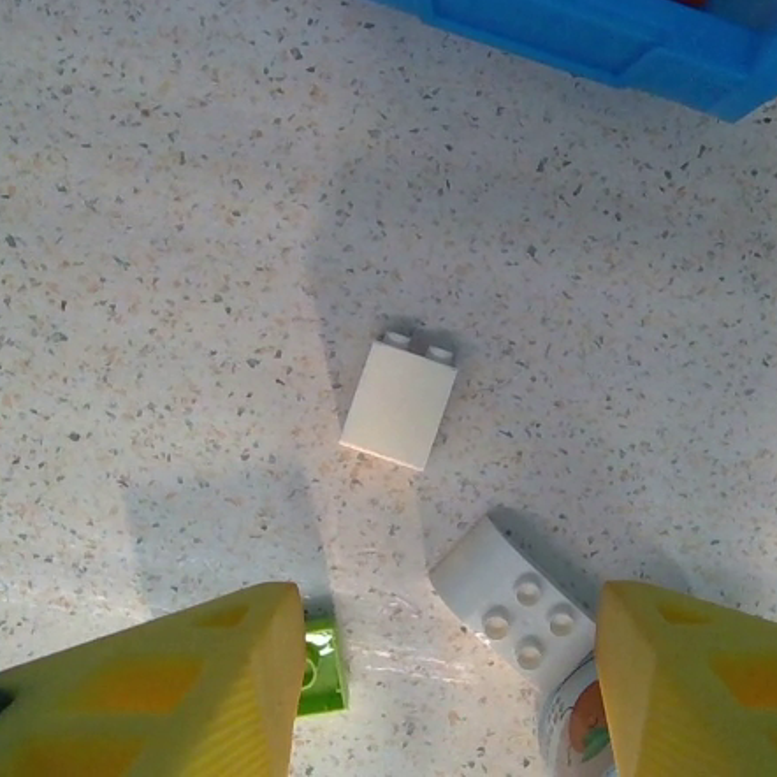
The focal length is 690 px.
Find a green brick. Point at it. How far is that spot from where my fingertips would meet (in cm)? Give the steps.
Where the fingertips would meet: at (450, 617), depth: about 9.3 cm
Green brick: at (320, 667), depth: about 24.4 cm
Forward = object depth - fingertip depth = 24.4 - 9.3 = 15.1 cm
Right of the fingertips: about -4.4 cm
Down from the fingertips: about 7.4 cm
Total distance = sqrt(forward^2 + right^2 + down^2) = sqrt(15.1^2 + (-4.4)^2 + 7.4^2) = 17.4 cm
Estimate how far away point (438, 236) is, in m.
0.254
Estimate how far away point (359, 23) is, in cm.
24.9
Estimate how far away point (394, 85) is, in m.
0.251
